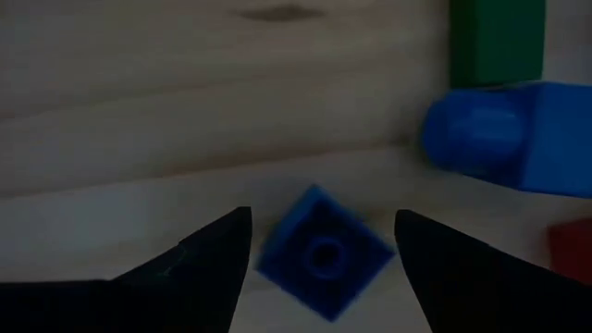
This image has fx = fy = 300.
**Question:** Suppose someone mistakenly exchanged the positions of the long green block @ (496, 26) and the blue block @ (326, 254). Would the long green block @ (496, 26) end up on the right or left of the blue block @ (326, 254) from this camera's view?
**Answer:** Left.

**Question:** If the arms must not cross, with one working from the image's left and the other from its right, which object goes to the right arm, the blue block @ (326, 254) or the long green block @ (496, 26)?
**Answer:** The long green block.

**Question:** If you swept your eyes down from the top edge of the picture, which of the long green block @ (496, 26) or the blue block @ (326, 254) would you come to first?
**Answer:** The long green block.

